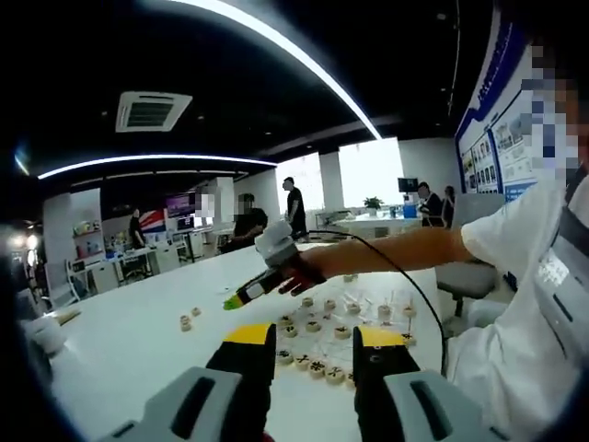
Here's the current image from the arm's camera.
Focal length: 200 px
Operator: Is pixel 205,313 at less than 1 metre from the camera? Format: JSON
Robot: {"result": true}
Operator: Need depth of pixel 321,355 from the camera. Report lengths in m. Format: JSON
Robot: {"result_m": 0.26}
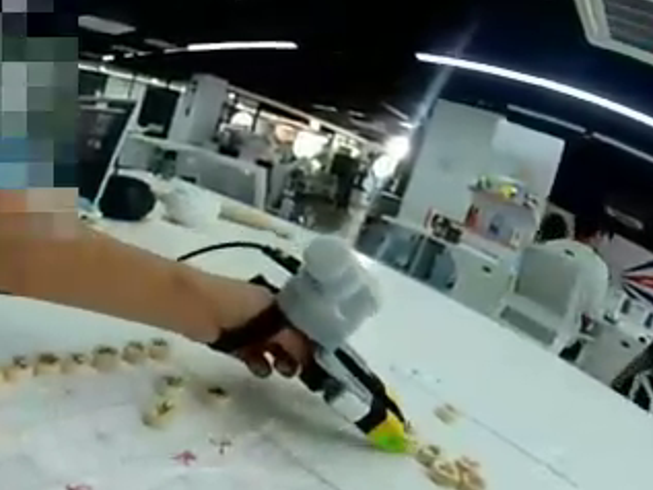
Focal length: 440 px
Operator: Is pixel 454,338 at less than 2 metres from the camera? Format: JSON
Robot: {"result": true}
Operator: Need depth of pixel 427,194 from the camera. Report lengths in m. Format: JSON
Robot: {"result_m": 5.24}
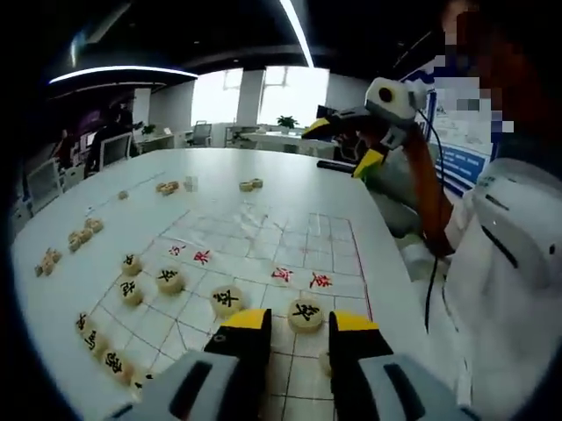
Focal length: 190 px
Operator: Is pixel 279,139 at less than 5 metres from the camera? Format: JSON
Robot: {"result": true}
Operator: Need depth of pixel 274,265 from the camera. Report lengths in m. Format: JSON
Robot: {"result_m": 0.18}
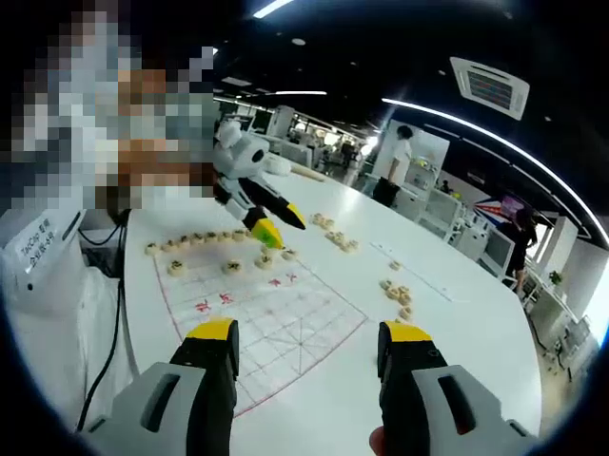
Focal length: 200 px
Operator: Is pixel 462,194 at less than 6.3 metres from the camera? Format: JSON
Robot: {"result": true}
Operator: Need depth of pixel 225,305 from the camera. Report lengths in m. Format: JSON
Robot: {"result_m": 0.24}
